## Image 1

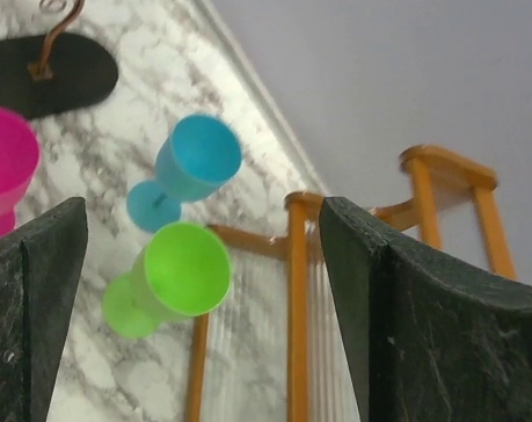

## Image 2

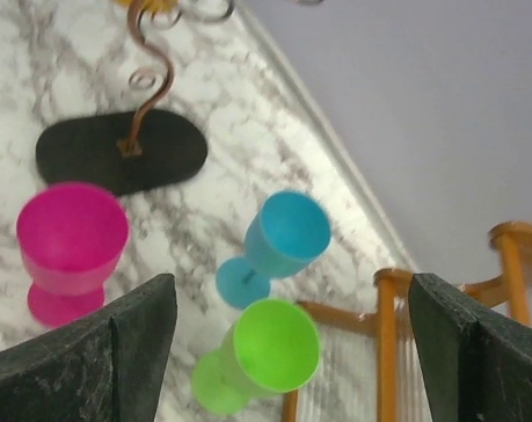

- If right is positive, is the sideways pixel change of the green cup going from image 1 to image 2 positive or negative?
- Positive
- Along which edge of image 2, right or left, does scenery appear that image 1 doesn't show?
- Left
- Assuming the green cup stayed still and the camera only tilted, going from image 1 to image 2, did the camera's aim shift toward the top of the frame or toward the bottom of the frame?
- Toward the top of the frame
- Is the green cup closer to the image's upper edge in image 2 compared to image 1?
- No
